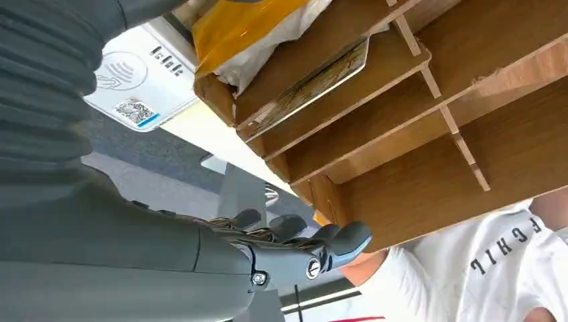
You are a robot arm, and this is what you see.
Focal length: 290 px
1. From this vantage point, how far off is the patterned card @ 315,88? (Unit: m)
approximately 0.135 m
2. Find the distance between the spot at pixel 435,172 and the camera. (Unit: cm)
approximately 21.2 cm
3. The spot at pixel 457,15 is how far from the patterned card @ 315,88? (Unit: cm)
approximately 9.9 cm
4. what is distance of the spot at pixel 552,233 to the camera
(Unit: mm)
approximately 662 mm
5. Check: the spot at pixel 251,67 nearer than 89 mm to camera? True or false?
false
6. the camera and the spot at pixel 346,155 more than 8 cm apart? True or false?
true
